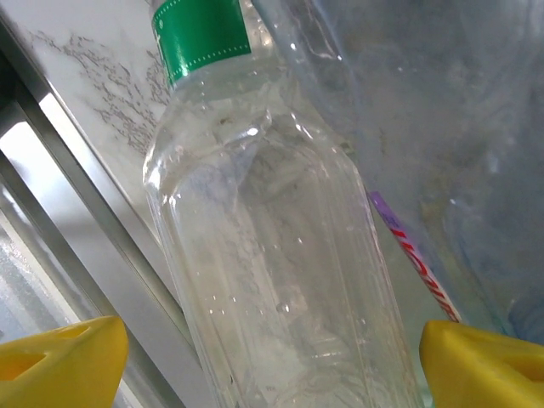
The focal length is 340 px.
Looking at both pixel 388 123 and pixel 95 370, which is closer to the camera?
pixel 95 370

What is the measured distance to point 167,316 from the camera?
153 millimetres

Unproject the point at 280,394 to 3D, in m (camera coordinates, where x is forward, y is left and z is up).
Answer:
(0.150, -0.004, -0.085)

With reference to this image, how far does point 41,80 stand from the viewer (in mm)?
143

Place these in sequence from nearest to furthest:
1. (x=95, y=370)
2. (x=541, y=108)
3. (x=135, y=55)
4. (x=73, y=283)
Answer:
1. (x=95, y=370)
2. (x=541, y=108)
3. (x=135, y=55)
4. (x=73, y=283)

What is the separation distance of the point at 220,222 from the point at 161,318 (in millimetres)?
55

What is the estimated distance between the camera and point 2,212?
15.8 cm

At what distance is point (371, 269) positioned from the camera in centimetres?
13.2

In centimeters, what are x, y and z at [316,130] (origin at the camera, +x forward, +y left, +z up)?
(12.7, -1.7, 2.9)

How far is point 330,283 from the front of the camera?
5.37 inches

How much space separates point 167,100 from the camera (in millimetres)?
135

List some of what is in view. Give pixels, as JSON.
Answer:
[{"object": "clear bottle", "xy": [272, 255]}]

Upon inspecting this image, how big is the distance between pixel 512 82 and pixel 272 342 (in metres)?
0.134

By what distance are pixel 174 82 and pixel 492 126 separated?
10.7 centimetres

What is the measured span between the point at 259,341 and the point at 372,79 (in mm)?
116

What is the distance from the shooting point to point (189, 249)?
0.474ft

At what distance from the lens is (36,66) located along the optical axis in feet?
0.464

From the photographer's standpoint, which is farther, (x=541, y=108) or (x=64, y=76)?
(x=64, y=76)
